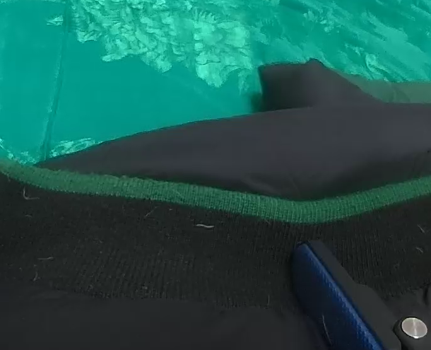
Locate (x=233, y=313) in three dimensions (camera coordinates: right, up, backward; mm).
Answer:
(7, -44, -118)

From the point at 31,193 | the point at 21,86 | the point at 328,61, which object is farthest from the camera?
the point at 328,61

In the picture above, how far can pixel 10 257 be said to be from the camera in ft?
0.349

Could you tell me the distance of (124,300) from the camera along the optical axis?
113 mm

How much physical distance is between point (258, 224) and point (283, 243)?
0.038 ft

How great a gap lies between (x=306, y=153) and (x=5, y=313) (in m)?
0.125

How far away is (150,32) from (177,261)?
0.148 meters

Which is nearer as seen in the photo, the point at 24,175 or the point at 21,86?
the point at 24,175

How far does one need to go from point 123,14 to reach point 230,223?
160mm

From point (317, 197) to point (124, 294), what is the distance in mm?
81

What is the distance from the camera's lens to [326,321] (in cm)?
10.4

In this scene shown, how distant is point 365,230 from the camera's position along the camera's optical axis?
140mm

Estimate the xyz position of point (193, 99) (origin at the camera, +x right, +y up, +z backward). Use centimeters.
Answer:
(-1.0, 3.8, -19.2)

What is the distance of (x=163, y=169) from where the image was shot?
13.5cm

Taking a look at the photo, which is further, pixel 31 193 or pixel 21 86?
pixel 21 86

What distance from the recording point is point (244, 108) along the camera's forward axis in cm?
19.9

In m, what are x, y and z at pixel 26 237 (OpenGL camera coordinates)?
(-0.057, -0.020, -0.108)

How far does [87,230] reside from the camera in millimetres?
113

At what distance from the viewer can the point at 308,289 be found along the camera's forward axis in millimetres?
117

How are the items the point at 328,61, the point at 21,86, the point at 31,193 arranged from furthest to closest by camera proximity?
the point at 328,61, the point at 21,86, the point at 31,193

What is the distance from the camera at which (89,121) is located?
162 mm

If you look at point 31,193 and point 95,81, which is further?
point 95,81

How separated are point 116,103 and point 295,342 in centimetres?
12.8
